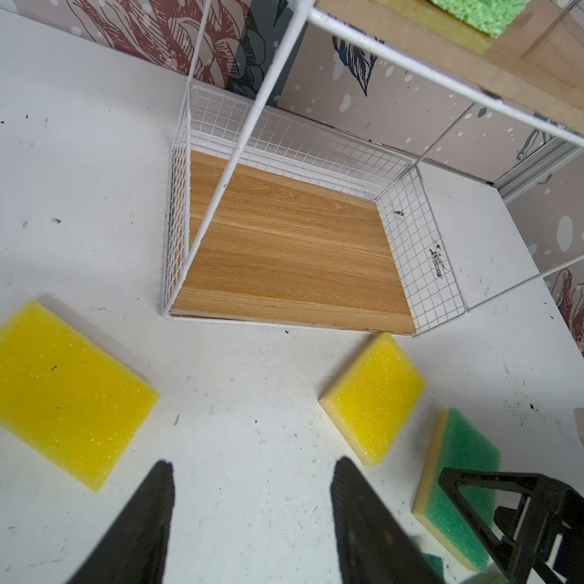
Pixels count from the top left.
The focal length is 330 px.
Would a person facing the camera see the green sponge at x=459, y=447 to the left of the bright yellow foam sponge at x=41, y=380?
yes

Which side of the bright yellow foam sponge at x=41, y=380 is the midpoint between the bright yellow foam sponge at x=41, y=380 and the green sponge at x=459, y=447, left or right?
right

If a sensor reports each object's distance from the lens in meters, which reading would be lower, the bright yellow foam sponge at x=41, y=380 or the green sponge at x=459, y=447?
the bright yellow foam sponge

